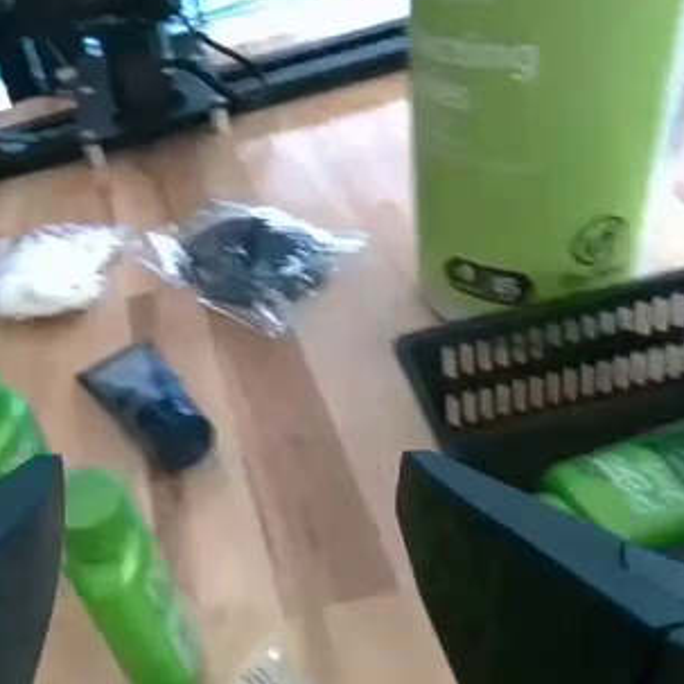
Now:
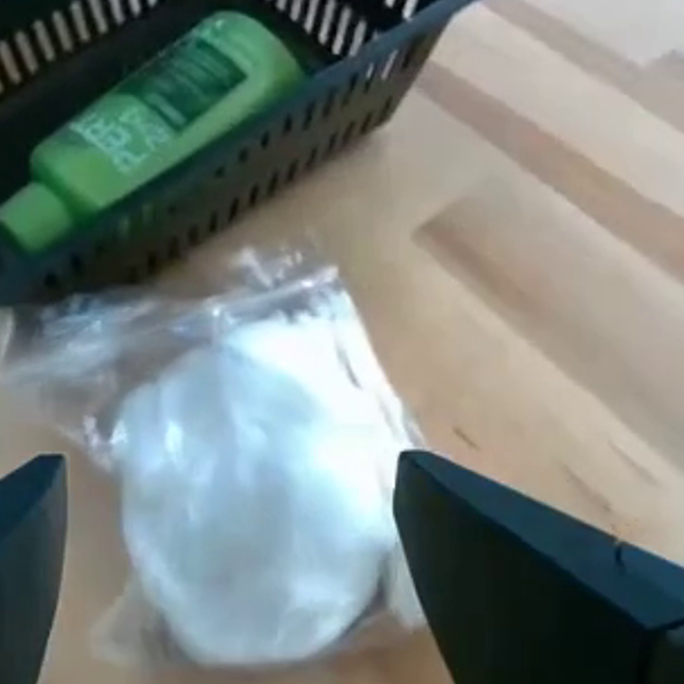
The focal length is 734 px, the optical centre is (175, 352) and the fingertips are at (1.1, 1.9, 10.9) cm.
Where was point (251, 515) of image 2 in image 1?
out of view
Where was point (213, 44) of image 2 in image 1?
out of view
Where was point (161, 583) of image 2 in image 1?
out of view
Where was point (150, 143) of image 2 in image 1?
[667, 496]
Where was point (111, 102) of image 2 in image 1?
[633, 451]
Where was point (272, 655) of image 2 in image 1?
out of view
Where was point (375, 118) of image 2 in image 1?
out of view
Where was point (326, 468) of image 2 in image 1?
out of view
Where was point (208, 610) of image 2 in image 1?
out of view
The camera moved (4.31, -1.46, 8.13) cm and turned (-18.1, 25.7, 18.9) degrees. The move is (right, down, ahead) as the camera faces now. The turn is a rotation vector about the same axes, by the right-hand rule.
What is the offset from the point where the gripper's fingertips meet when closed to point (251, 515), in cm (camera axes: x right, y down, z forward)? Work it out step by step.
In image 1: out of view, so can't triangulate
Depth: about 15.7 cm
Right of the camera = (x - centre x) * depth / focal length = (251 - 175) * 15.7 / 734 = 1.6 cm
Down from the camera = (y - centre y) * depth / focal length = (515 - 352) * 15.7 / 734 = 3.5 cm
Offset = (right, down, depth) - fingertips = (1.6, 3.5, 15.7) - (1.1, 1.9, 10.9) = (0.5, 1.6, 4.8) cm
Is that point where the fingertips would close? no
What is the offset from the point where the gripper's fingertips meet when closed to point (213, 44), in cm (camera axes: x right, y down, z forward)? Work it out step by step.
In image 1: out of view, so can't triangulate
Depth: about 20.9 cm
Right of the camera = (x - centre x) * depth / focal length = (213 - 175) * 20.9 / 734 = 1.1 cm
Down from the camera = (y - centre y) * depth / focal length = (44 - 352) * 20.9 / 734 = -8.8 cm
Offset = (right, down, depth) - fingertips = (1.1, -8.8, 20.9) - (1.1, 1.9, 10.9) = (0.0, -10.7, 10.0) cm
Is that point where the fingertips would close? no
